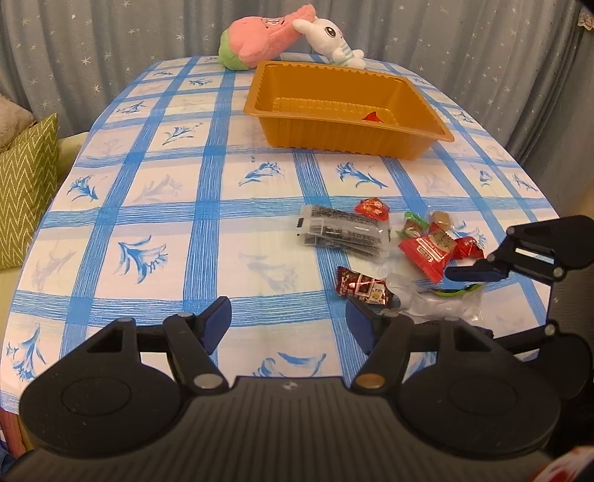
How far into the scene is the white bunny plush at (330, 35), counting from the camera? 0.481 meters
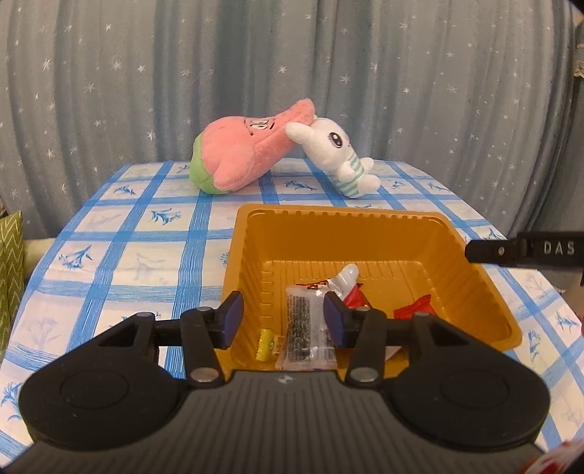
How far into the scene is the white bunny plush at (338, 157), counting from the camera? 0.432 meters
